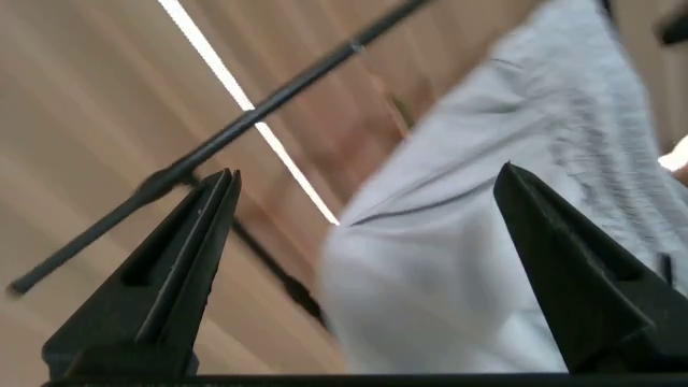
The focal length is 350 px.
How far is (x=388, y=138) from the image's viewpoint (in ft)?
2.578

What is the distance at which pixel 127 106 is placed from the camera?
599mm

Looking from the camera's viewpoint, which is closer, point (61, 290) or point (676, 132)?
point (61, 290)

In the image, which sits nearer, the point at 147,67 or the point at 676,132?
the point at 147,67

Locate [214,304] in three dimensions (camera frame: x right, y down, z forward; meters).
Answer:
(-0.290, 0.256, 0.789)

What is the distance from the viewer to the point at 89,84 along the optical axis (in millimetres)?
568

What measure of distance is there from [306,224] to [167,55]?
426 millimetres

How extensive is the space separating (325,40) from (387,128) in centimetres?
22.8

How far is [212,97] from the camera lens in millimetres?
635

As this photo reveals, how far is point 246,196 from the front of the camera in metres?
0.727

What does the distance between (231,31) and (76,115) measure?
11.47 inches

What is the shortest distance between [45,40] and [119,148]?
0.186 meters

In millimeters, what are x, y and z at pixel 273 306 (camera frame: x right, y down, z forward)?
(-165, 276, 838)

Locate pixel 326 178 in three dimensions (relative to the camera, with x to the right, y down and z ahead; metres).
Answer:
(-0.035, -0.029, 0.768)

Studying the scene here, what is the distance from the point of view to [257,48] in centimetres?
63.2

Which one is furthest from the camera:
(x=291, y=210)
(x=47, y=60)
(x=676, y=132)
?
(x=676, y=132)

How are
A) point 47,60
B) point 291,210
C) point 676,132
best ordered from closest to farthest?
1. point 47,60
2. point 291,210
3. point 676,132

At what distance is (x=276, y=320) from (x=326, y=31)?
2.186ft

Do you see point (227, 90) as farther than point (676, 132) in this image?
No

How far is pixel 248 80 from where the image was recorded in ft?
2.131

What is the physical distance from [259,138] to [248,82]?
0.106m

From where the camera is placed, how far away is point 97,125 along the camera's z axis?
583mm

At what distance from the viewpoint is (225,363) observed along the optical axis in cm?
85.6
